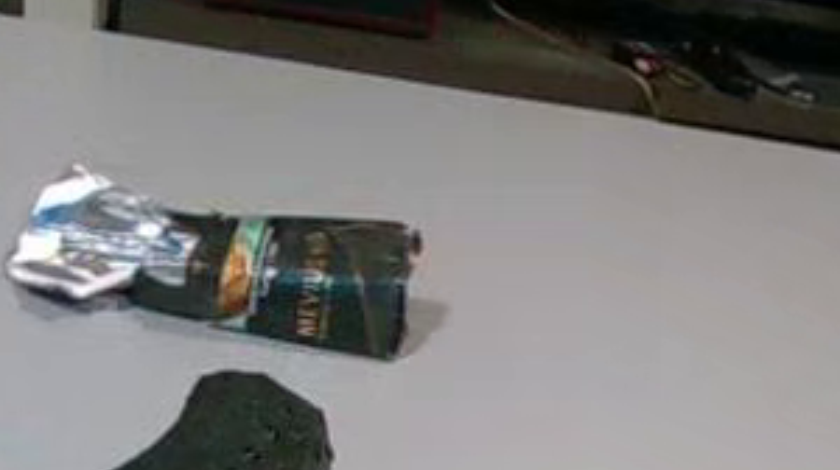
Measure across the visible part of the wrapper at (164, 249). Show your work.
Physical size: about 12.5 cm
Opposite edges: (30, 226), (405, 293)
Apparent size = sqrt((405 - 30)^2 + (293 - 226)^2) = 381 px
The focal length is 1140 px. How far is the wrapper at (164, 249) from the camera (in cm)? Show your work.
Depth = focal length * physical size / apparent size = 1140 * 12.5 / 381 = 37.4 cm
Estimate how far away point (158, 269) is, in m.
0.355
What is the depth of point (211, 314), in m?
0.354
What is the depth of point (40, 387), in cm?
31.3
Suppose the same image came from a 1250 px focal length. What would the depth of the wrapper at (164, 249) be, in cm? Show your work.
Depth = focal length * physical size / apparent size = 1250 * 12.5 / 381 = 41.0 cm
